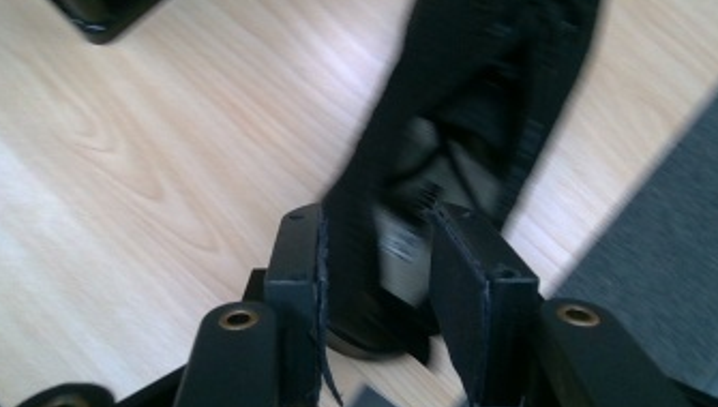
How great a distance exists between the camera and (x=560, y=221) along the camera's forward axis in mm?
262

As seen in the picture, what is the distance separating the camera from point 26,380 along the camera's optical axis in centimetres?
21.3

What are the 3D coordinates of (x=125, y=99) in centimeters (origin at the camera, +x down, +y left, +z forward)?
(-5.6, 12.6, 24.5)

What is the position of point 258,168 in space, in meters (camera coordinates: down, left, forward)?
(-0.019, 0.054, 0.247)

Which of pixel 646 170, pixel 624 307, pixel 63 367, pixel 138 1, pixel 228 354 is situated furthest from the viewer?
pixel 624 307

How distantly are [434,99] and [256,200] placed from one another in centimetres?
10.4

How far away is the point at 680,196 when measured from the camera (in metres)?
1.035

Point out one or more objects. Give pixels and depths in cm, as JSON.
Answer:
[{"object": "grey floor", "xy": [680, 217], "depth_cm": 102.5}]

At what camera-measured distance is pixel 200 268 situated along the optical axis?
233 mm

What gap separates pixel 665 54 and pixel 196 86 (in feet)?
0.922

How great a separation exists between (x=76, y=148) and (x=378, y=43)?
0.572 feet

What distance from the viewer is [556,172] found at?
268 millimetres

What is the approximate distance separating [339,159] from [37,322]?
0.560ft

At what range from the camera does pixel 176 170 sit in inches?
9.50

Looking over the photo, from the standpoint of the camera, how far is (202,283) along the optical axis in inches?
9.13

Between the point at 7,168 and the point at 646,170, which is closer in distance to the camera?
the point at 7,168

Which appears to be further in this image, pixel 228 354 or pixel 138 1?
pixel 138 1

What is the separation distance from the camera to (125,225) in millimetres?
232
